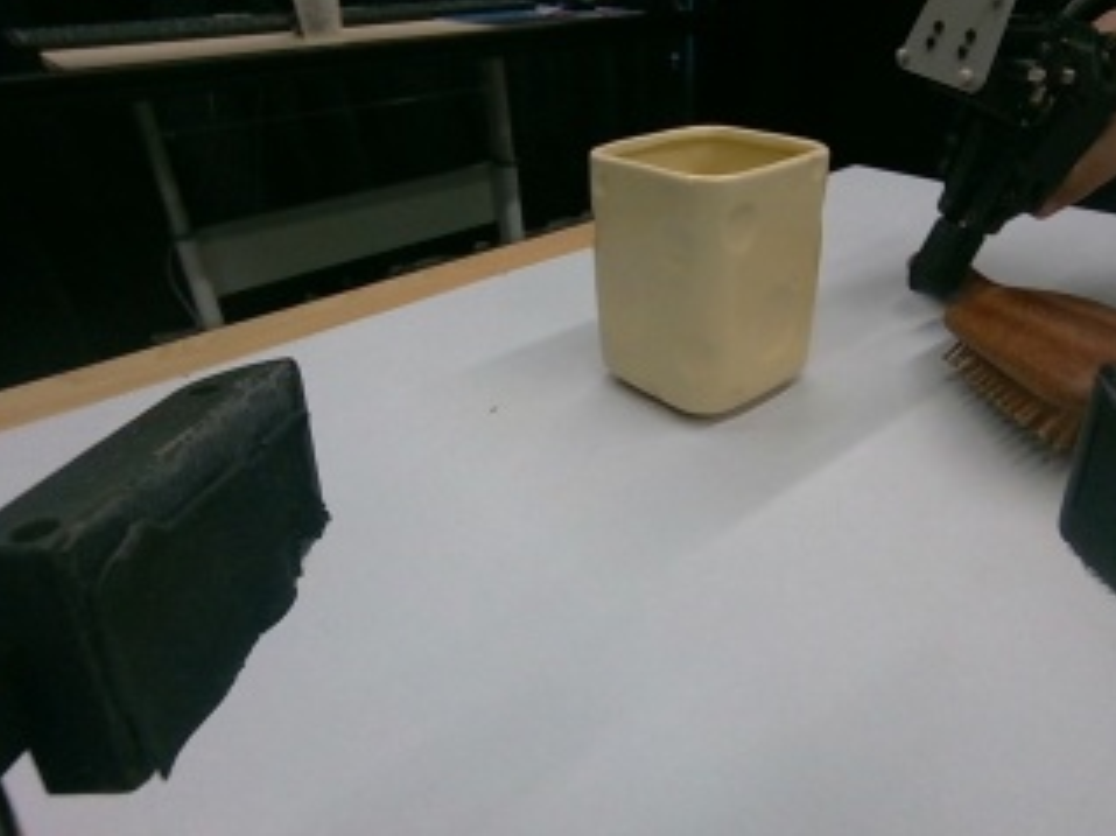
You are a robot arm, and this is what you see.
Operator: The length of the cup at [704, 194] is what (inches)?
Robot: It measures roughly 5.5 in.
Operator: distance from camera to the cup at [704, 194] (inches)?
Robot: Around 11.3 in.
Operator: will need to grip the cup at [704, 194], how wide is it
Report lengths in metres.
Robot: Around 0.098 m, I'd say.
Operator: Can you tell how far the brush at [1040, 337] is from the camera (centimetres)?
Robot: It's 31.9 cm away.
